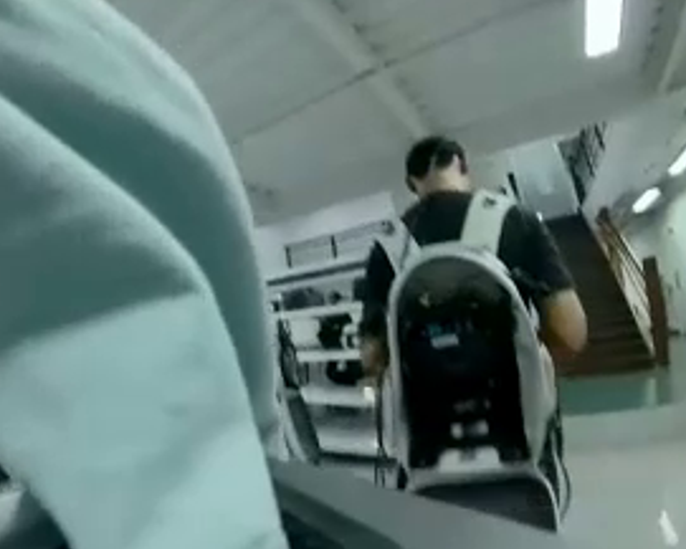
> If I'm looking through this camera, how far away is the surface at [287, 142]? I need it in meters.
3.263
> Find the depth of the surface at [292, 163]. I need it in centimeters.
367.0
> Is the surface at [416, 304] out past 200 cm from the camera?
no
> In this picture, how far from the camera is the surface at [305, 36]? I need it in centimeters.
203.9
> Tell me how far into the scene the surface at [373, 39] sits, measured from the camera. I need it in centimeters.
219.7
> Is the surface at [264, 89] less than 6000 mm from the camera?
yes
